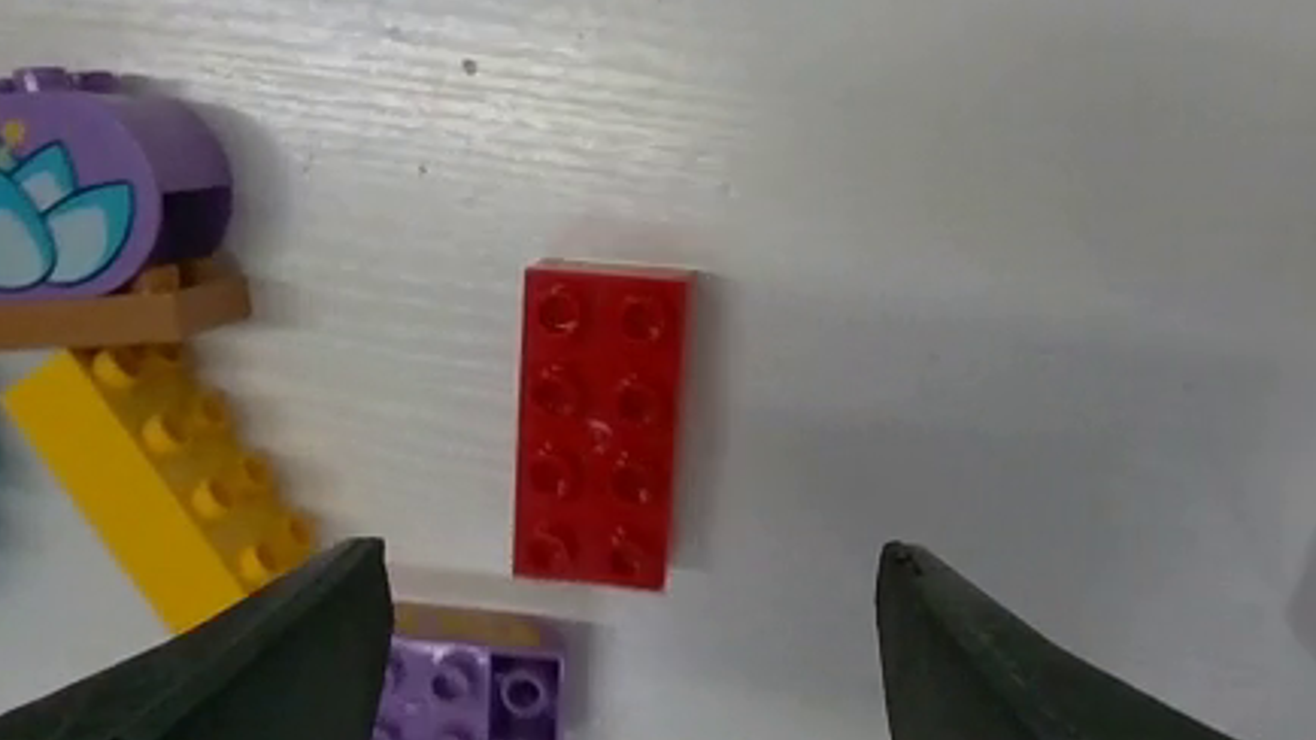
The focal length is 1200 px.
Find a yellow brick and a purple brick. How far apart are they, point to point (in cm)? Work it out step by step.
Yellow brick: pixel (134, 435), depth ≈ 23.2 cm
Purple brick: pixel (462, 708), depth ≈ 25.0 cm
Offset in the image plane ≈ 8.4 cm
Depth offset = 25.0 − 23.2 = 1.8 cm
Straight-line distance = √(offset in the image plane² + depth offset²) = √(8.4² + 1.8²) = 8.6 cm
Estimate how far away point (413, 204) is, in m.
0.245
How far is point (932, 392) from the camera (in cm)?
24.4
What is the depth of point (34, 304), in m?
0.226
